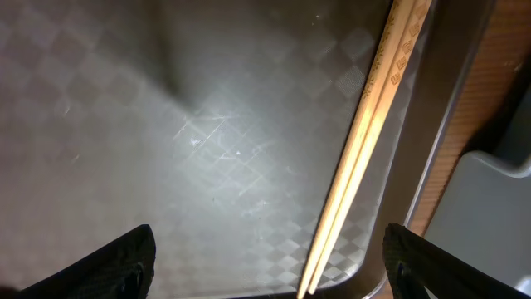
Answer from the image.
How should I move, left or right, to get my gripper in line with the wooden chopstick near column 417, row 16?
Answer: right
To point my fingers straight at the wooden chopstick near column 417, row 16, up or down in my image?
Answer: up
